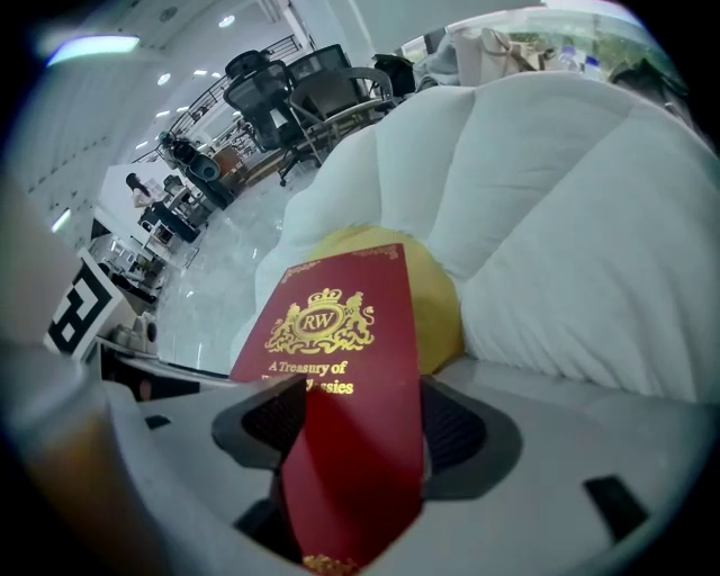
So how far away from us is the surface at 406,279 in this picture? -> roughly 125mm
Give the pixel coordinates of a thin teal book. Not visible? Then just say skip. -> skip
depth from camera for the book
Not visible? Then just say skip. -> roughly 99mm
